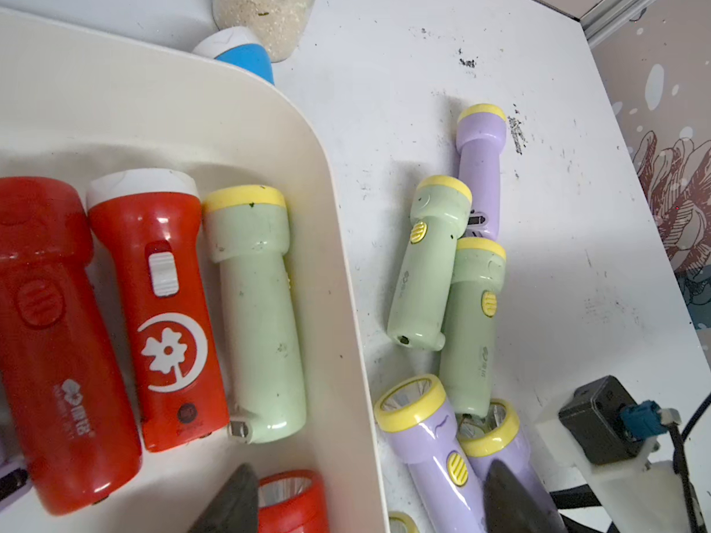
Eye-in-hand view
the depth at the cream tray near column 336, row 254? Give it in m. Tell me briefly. Looking through the camera, the cream tray near column 336, row 254 is about 0.188 meters away.
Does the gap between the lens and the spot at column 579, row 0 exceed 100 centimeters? Nope.
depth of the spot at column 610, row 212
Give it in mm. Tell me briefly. The spot at column 610, row 212 lies at roughly 504 millimeters from the camera.
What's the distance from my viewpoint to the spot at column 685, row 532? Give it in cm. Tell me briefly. The distance from the camera to the spot at column 685, row 532 is 19.6 centimeters.
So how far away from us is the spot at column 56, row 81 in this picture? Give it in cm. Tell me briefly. In this image, the depth of the spot at column 56, row 81 is roughly 16.8 centimeters.
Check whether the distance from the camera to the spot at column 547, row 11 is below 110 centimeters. Yep.
